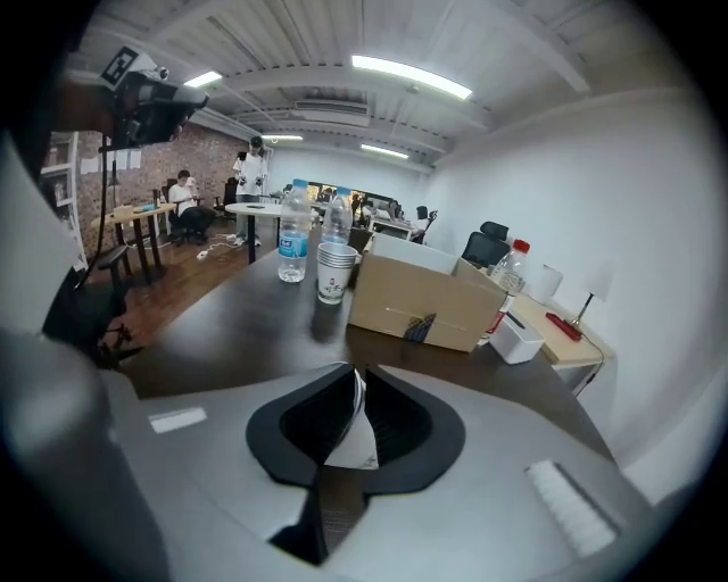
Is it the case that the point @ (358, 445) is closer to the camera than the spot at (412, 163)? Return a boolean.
true

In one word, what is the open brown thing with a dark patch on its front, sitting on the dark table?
box

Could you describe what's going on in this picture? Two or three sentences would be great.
A gripper is in the foreground, holding something thin and pale between its black jaws above a dark table with plastic bottles, stacked paper cups and an open cardboard box. Beyond the table is a large office-like room with a brick wall on the left, a white wall on the right and long lights on the ceiling. Several people are sitting or standing around desks in the background.

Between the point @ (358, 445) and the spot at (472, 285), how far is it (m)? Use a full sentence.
Between the spot at (472, 285) and the point @ (358, 445), the distance is 0.25 m.

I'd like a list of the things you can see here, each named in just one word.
gripper, table, bottles, cups, box, chairs, desks, people, lights, lamp

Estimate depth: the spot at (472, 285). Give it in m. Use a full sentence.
The estimated depth of the spot at (472, 285) from the camera is 0.24 m.

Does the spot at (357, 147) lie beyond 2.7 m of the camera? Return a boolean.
true

